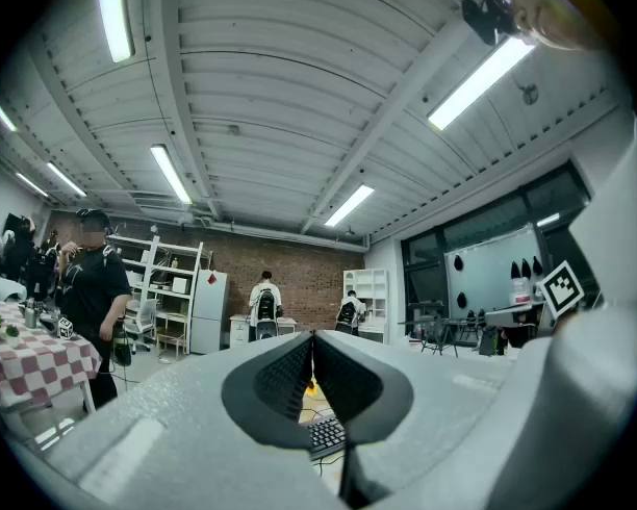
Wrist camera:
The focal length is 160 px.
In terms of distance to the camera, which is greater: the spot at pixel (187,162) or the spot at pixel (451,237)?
The spot at pixel (451,237).
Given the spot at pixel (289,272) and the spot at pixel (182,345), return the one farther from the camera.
The spot at pixel (289,272).
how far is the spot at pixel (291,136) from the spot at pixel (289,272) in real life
Roughly 2.77 m.
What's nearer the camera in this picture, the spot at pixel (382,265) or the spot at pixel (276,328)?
The spot at pixel (276,328).
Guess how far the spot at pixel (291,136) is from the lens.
Roughly 1.54 m.
